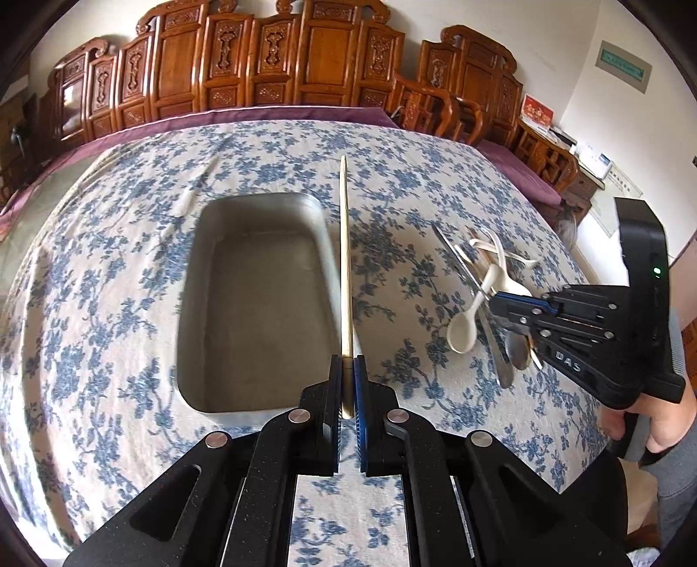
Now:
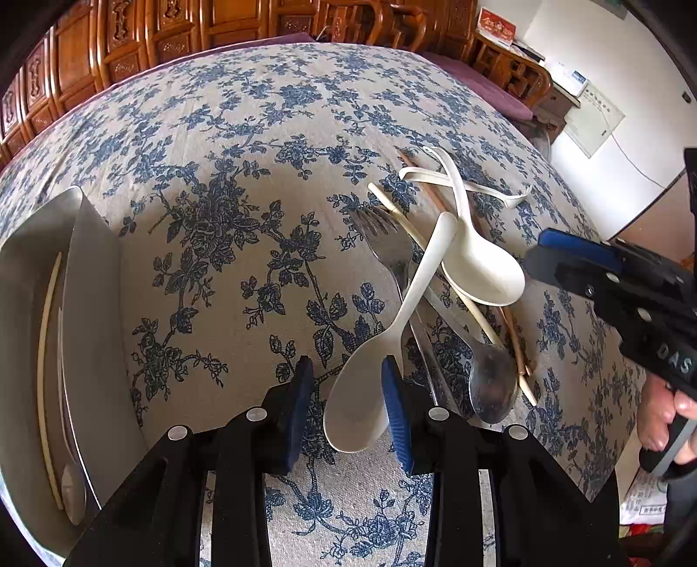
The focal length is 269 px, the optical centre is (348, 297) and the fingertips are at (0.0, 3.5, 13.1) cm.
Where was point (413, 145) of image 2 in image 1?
[475, 226]
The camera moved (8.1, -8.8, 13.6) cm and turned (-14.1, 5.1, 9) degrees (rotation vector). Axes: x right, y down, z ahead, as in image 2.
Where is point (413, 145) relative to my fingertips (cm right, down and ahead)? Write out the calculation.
In image 1: (475, 226)
Lens distortion: too large to triangulate
Depth ≈ 22.3 cm
Right of the camera ≈ 6.3 cm
Down from the camera ≈ -14.6 cm
Offset = (right, down, depth) - fingertips = (6.3, -14.6, 22.3) - (0.0, 3.5, 13.1) = (6.3, -18.1, 9.2) cm
Would the fingertips close on that exact spot? no
